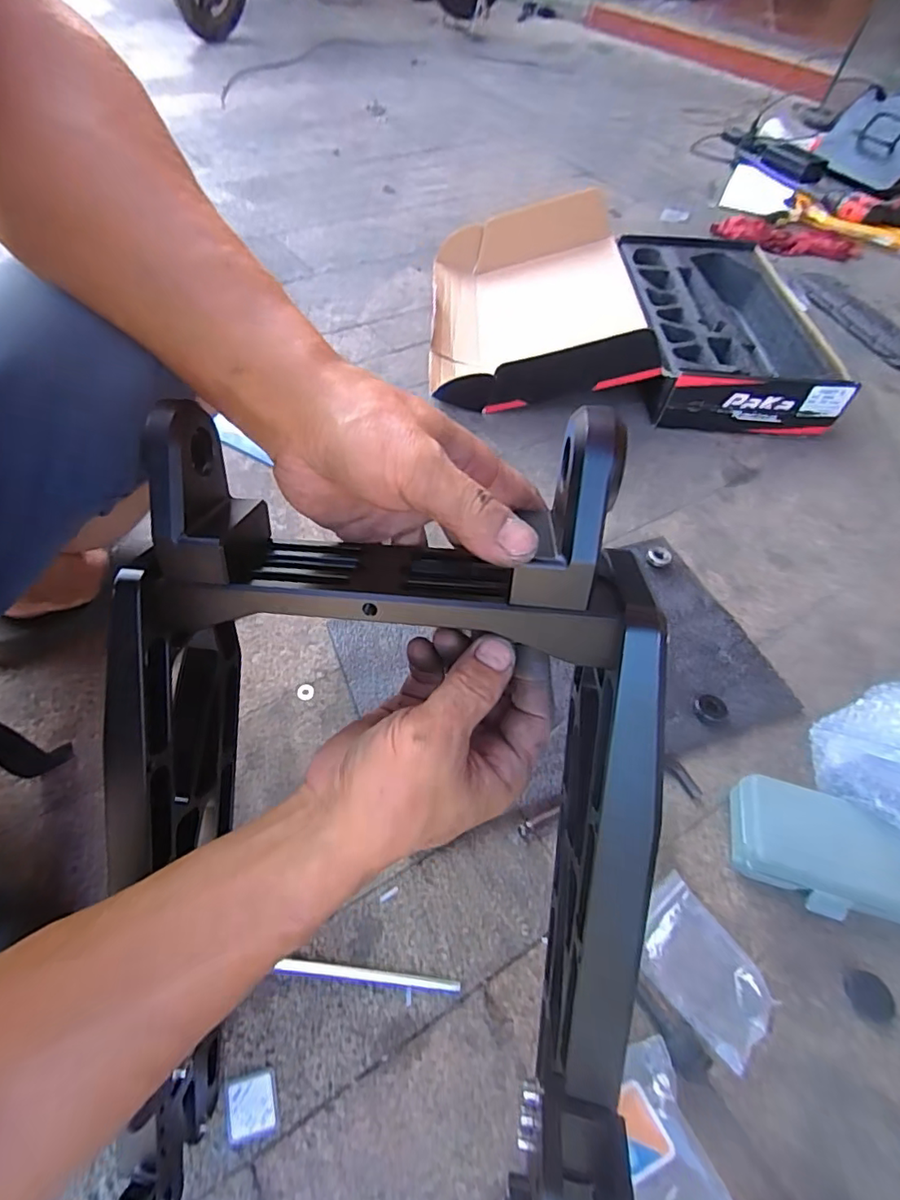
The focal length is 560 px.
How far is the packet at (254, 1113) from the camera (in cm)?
39.7
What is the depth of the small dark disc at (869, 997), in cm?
44.4
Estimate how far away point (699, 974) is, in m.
0.446
